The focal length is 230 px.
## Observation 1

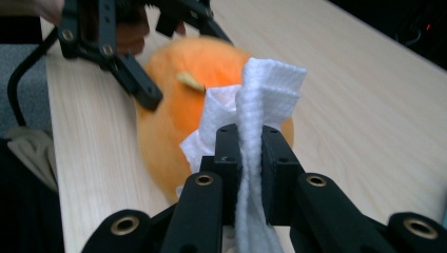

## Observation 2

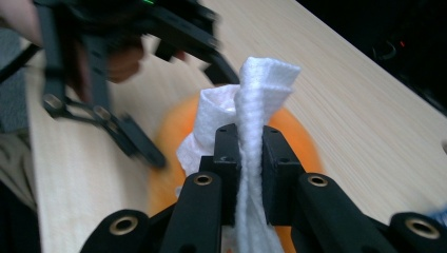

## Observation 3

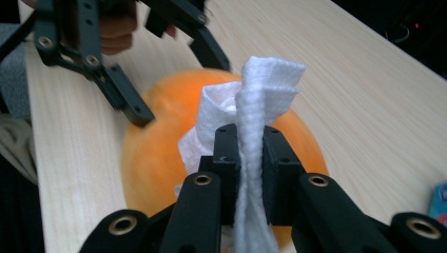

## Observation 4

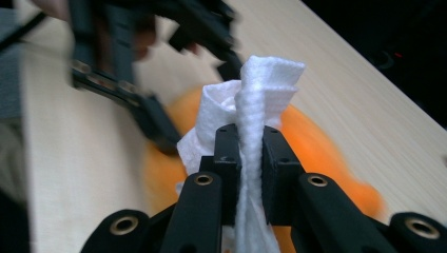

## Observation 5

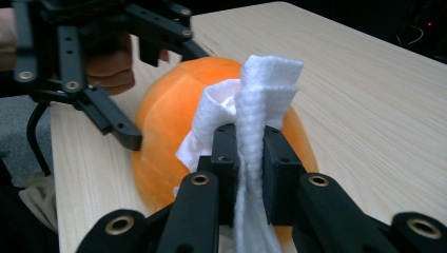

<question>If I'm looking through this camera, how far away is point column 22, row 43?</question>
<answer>That's 128 millimeters.</answer>
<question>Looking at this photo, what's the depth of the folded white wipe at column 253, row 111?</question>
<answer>Its depth is about 87 millimeters.</answer>
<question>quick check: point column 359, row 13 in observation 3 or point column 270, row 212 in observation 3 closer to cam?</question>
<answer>That's point column 270, row 212 in observation 3.</answer>
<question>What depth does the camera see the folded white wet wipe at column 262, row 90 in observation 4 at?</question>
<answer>Roughly 90 millimeters from the viewpoint.</answer>
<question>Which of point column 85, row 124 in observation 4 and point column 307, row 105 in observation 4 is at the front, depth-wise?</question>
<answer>Point column 85, row 124 in observation 4 is closer to the camera.</answer>
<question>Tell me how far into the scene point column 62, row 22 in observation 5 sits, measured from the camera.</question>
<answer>I'd say 145 millimeters.</answer>
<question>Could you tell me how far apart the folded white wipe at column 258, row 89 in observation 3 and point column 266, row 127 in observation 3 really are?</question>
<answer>My estimate is 19 millimeters.</answer>
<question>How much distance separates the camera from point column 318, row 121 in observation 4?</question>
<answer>317 millimeters.</answer>
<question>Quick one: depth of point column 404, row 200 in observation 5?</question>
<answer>The camera is 208 millimeters from point column 404, row 200 in observation 5.</answer>
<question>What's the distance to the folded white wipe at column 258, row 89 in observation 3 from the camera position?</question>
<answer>Its depth is about 88 millimeters.</answer>
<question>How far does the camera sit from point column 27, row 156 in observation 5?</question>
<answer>1073 millimeters from the camera.</answer>
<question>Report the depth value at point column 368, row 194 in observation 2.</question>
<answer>Estimated at 260 millimeters.</answer>
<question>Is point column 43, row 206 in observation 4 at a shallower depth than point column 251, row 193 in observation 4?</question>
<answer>No.</answer>
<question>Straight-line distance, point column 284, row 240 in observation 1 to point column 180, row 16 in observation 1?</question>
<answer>~205 millimeters</answer>
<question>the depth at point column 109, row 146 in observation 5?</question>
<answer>About 251 millimeters.</answer>
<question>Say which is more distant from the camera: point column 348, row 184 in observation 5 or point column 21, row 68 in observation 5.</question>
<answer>Point column 348, row 184 in observation 5 is further.</answer>
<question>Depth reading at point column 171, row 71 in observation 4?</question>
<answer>289 millimeters from the camera.</answer>
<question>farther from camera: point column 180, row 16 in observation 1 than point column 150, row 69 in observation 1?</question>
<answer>Yes.</answer>
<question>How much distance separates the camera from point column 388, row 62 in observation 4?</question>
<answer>That's 1632 millimeters.</answer>
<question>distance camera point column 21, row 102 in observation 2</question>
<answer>958 millimeters or so.</answer>
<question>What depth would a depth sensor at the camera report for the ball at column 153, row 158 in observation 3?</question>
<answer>The depth is 102 millimeters.</answer>
